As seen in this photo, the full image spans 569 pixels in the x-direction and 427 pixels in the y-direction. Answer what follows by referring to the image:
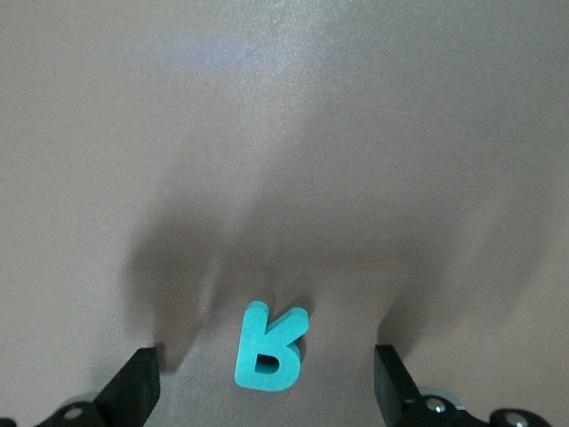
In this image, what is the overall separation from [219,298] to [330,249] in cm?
4.9

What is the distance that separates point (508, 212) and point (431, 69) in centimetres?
6.3

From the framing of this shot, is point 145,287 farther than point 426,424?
Yes

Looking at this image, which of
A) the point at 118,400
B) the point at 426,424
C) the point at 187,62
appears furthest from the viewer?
the point at 187,62

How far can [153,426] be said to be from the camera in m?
0.16

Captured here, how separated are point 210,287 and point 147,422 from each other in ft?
0.23

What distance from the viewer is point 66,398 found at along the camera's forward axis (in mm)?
158

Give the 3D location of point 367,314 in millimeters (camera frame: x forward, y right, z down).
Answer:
(149, 34, 41)

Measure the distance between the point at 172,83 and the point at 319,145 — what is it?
2.34 inches

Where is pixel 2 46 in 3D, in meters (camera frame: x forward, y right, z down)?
(0.137, -0.104, -0.061)

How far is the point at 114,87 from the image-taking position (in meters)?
0.14

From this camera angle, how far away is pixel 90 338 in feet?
0.50

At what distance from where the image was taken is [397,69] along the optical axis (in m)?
0.14

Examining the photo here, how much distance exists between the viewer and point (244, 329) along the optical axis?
0.471 feet

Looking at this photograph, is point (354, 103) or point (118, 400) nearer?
point (118, 400)

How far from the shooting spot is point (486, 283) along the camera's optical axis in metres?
0.15

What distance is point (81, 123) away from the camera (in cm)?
14.0

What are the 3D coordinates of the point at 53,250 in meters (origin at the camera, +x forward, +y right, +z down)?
(0.148, -0.093, 0.015)

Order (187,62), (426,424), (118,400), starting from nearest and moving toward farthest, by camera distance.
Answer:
(426,424) < (118,400) < (187,62)

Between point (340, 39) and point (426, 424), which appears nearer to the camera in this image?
point (426, 424)

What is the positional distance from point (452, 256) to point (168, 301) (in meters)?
0.12

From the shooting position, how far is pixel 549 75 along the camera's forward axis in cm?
13.4

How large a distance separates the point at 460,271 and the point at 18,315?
18.2cm
